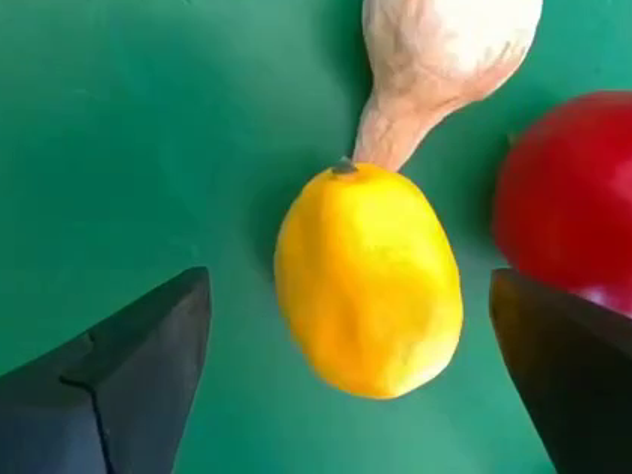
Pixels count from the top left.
how much do we translate the arm in the plane perpendicular to the gripper's axis to target the garlic bulb at (446, 23)
In cm, please. Format: JSON Use signs: + is right and up.

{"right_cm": 2.0, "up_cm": 5.6}

In end-effector terms, how much left/right and up/down until the tool tip points at the red strawberry at (629, 203) (cm)? Format: JSON Positive means right and up.

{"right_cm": 7.1, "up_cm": 1.4}

What side-to-side motion aligns the claw with the lemon at (369, 282) (cm)? Format: JSON Positive means right.

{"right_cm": 0.5}

In the approach direction, what's the distance between the fingertips and the red strawberry at (629, 203) (cm)? Format: JSON

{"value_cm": 1.8}

